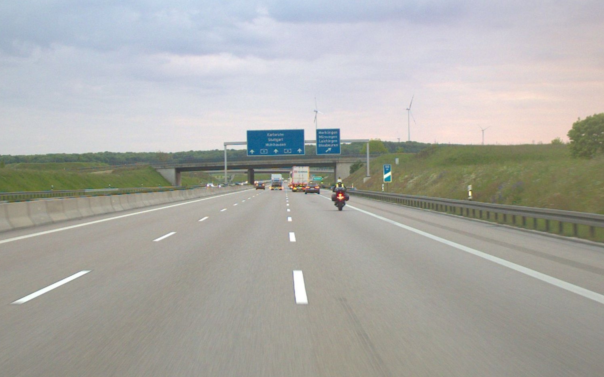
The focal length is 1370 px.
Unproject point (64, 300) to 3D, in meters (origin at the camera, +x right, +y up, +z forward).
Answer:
(-2.97, -1.40, 17.16)

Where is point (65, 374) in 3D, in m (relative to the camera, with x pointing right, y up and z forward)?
(-1.86, -1.45, 10.76)

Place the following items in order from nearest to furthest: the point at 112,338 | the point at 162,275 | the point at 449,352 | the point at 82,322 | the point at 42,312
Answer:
the point at 449,352 < the point at 112,338 < the point at 82,322 < the point at 42,312 < the point at 162,275

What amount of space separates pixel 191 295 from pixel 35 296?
203cm

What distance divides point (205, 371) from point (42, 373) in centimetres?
130

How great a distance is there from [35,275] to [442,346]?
1037cm

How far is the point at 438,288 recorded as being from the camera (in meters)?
19.6

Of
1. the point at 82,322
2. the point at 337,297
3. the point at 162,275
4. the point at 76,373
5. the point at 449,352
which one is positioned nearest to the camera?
the point at 76,373

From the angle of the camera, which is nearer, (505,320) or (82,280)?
(505,320)

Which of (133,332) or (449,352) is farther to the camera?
(133,332)

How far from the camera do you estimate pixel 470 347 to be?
12.7 m

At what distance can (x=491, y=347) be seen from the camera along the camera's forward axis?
12.7m

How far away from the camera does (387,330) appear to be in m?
14.1

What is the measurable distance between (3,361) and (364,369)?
3025 millimetres

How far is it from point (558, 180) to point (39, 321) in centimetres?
5097

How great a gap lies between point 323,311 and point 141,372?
531 centimetres

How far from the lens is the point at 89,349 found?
40.5ft

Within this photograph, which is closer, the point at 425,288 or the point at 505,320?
the point at 505,320

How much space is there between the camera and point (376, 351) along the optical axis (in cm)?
1230

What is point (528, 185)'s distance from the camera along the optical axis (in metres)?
68.1

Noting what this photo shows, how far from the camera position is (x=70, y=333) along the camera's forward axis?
13.6 meters

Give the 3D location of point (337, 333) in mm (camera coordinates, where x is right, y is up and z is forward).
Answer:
(356, -1444, 13733)

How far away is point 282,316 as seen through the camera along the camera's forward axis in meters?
15.5
